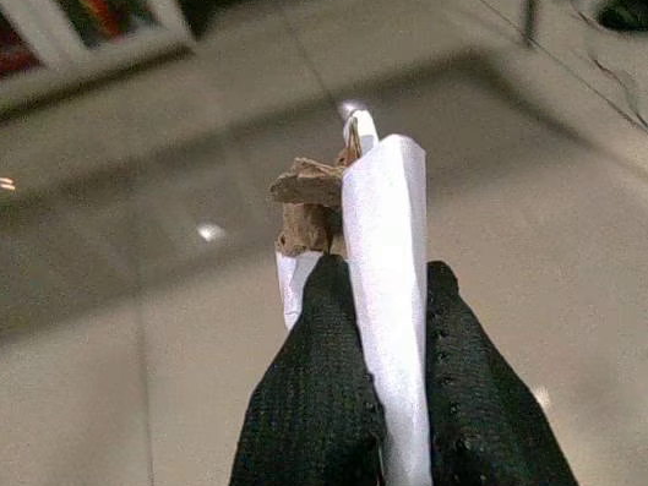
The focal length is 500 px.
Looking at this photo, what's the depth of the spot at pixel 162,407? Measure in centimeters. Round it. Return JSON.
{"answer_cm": 86}
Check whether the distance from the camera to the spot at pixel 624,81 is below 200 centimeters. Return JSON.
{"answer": true}
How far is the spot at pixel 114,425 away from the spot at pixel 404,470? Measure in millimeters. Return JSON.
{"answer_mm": 927}
